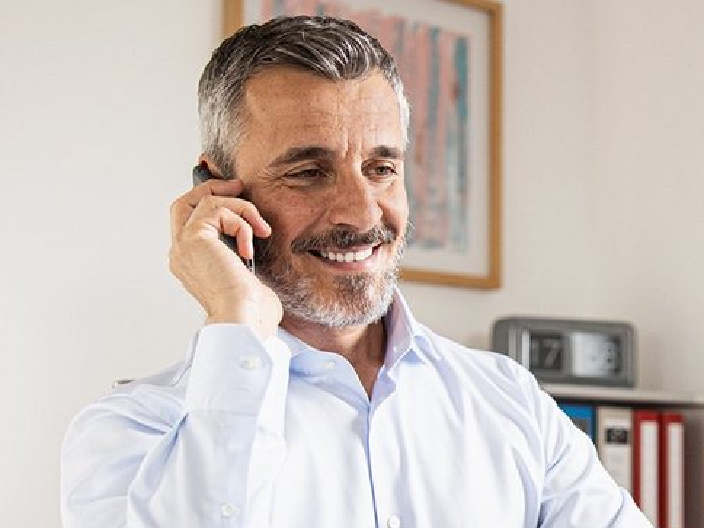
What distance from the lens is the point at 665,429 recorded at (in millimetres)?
2892

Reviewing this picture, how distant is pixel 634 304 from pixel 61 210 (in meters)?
1.29

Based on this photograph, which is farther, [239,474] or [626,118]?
[626,118]

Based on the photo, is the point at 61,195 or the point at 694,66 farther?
the point at 694,66

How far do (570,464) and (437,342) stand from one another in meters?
0.22

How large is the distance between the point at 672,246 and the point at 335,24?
60.6 inches

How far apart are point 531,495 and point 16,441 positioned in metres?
1.14

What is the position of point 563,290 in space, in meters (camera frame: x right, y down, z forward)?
(0.47, 0.06, 3.31)

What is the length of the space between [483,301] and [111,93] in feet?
2.93

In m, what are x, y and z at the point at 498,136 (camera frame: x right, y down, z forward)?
(0.31, -0.27, 3.23)

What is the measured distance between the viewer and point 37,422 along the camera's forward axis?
261cm

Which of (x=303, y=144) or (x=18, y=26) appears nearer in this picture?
(x=303, y=144)

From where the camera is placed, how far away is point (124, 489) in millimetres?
1544

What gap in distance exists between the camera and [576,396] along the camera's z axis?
9.39 ft

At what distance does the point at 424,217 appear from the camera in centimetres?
310

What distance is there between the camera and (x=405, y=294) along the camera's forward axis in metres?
3.00

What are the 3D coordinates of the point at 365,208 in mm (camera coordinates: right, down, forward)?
(16, -64, 1761)

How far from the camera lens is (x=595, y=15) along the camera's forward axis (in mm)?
3486

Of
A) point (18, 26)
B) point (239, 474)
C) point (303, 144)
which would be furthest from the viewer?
point (18, 26)

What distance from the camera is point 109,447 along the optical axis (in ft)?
5.16

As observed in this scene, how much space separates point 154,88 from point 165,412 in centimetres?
127

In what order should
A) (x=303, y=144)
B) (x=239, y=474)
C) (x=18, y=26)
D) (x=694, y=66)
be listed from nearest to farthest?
(x=239, y=474)
(x=303, y=144)
(x=18, y=26)
(x=694, y=66)

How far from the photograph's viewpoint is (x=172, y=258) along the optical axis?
1.72m
